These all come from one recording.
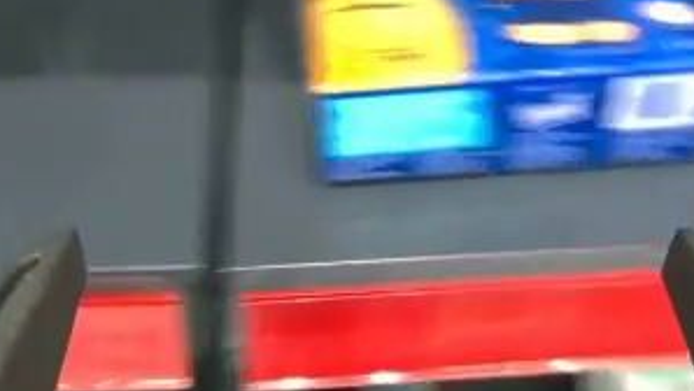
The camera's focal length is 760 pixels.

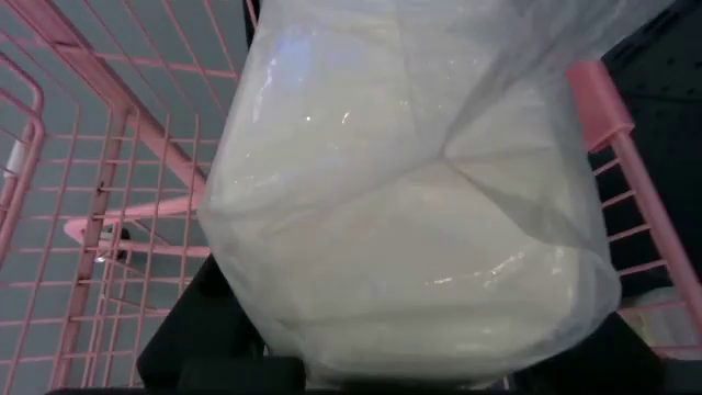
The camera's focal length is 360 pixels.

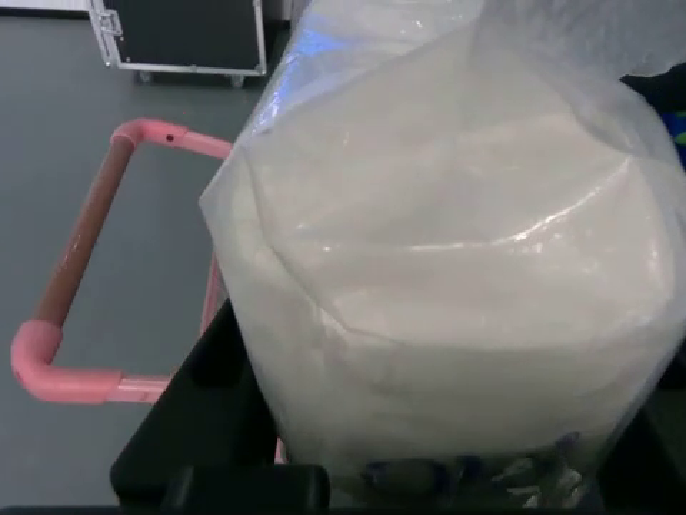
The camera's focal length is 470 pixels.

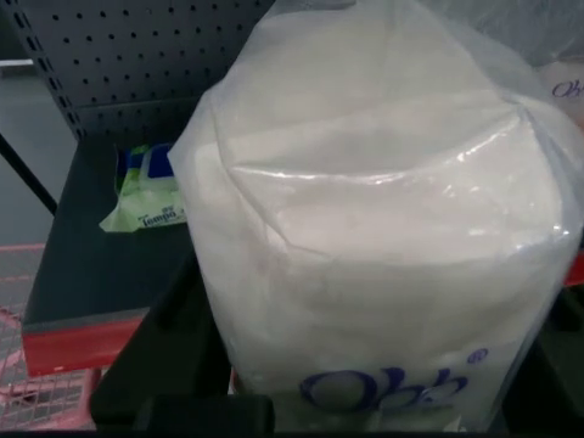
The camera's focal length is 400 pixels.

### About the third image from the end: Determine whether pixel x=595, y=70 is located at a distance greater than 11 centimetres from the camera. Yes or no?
yes

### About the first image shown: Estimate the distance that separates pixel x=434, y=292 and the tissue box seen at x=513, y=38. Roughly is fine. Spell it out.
eleven centimetres

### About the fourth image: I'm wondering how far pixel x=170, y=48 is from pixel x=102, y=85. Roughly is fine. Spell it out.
eleven centimetres

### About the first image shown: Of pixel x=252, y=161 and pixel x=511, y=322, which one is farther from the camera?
pixel x=252, y=161

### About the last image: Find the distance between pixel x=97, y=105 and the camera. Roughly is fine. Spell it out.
fifty-six centimetres

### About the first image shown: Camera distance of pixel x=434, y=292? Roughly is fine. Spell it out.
twenty-eight centimetres

